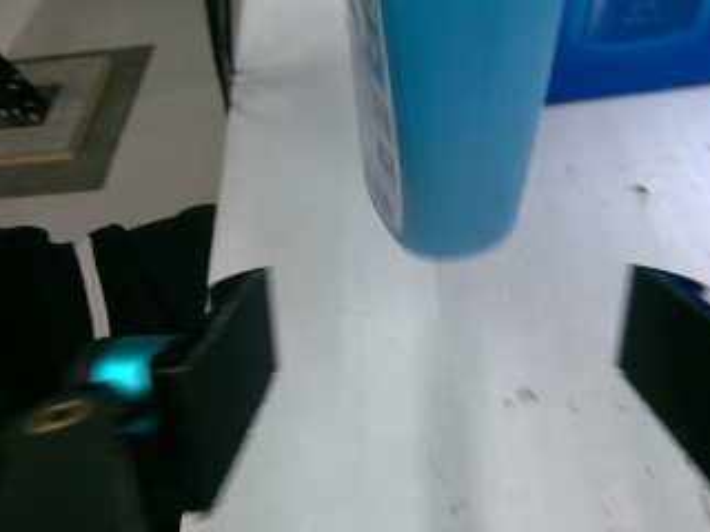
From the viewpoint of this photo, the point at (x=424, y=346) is 24.3 cm away.
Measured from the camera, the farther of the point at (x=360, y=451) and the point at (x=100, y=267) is the point at (x=100, y=267).
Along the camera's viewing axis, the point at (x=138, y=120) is 148.6 cm out.
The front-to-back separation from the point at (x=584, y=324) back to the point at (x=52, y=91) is 137.9 cm.
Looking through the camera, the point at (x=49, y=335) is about 37.2 cm away.
